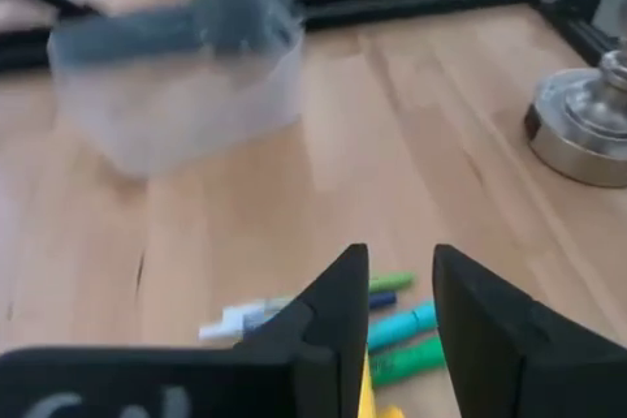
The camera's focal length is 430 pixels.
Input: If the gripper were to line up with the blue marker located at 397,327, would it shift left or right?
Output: right
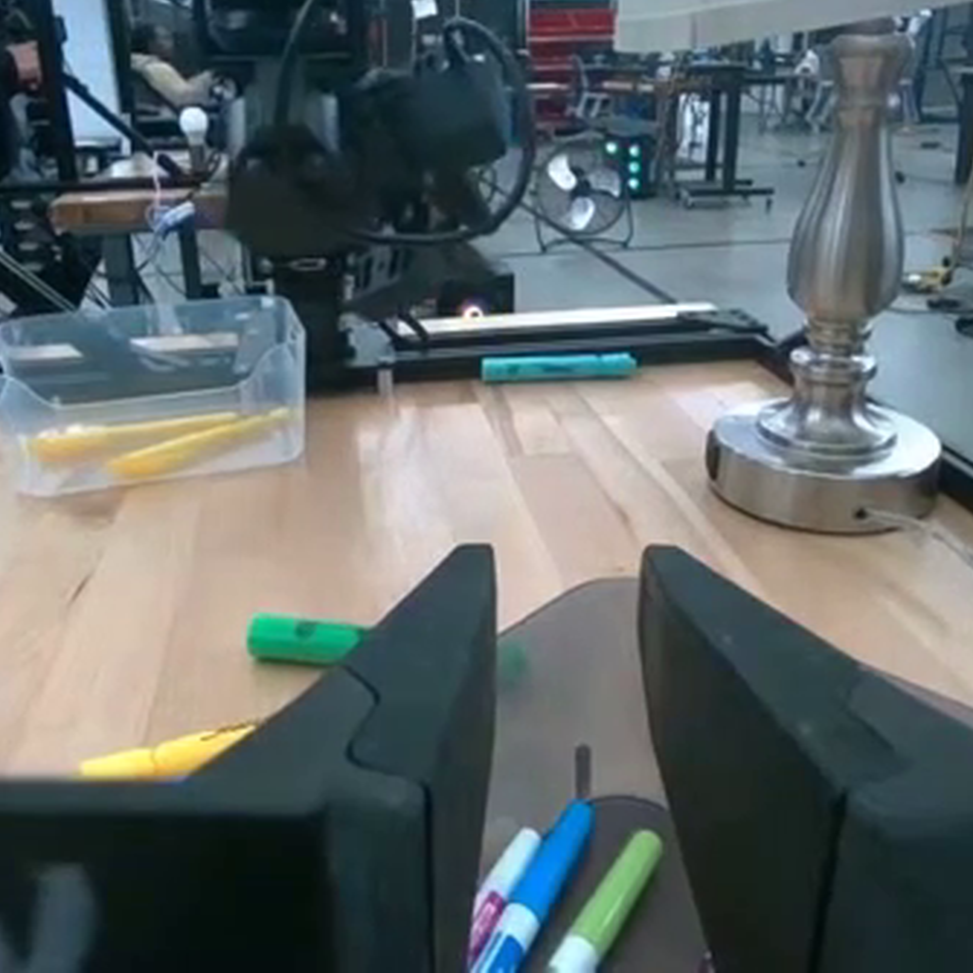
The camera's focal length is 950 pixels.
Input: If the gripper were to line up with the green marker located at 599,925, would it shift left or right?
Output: right
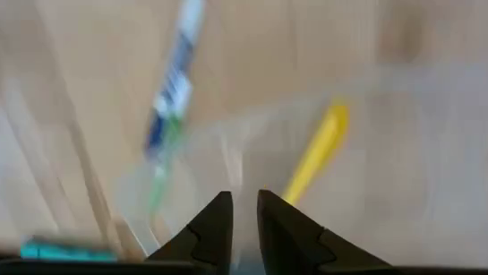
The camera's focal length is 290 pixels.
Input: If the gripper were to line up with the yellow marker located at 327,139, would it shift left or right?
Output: right
